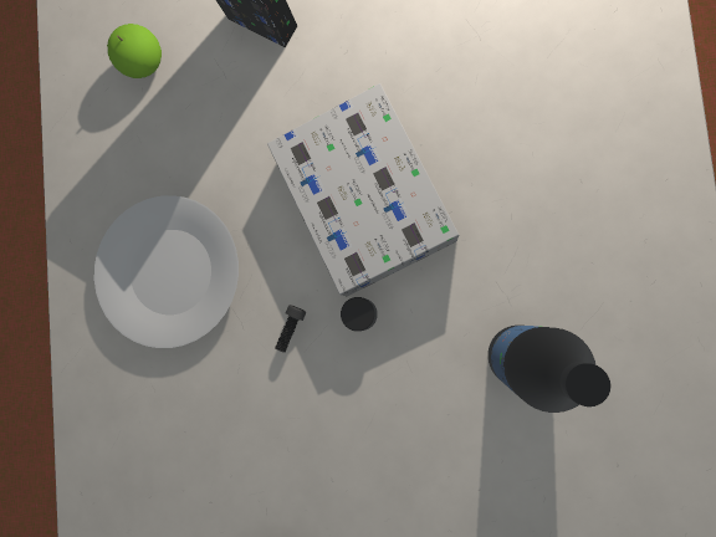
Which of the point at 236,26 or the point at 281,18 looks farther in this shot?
the point at 236,26

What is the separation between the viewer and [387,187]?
66.5cm

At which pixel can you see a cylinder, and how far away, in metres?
(358,313), 0.676 metres

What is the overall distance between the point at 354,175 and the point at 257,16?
0.241 metres

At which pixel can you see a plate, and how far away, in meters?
[165, 271], 0.751 meters

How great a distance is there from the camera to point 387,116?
0.673 meters

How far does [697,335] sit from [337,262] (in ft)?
1.425

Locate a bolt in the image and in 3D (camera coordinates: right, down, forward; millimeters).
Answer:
[290, 327], at (-86, 75, 709)

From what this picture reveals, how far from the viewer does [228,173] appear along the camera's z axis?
0.756 metres

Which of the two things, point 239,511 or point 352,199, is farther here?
point 239,511

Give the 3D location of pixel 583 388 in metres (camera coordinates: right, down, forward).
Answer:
(0.157, 0.084, 0.390)

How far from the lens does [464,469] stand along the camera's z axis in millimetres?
683

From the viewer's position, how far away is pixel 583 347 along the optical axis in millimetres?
488

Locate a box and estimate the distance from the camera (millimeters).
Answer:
[363,192], 668 millimeters

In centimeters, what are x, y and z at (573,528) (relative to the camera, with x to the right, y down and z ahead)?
(25.6, 30.9, 66.2)

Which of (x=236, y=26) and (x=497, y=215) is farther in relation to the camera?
(x=236, y=26)

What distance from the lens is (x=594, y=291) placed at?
682mm

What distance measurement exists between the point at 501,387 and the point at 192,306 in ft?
1.355

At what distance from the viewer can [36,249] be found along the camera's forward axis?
1788 mm

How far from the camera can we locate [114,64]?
2.424ft

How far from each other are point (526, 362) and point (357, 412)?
0.285 meters
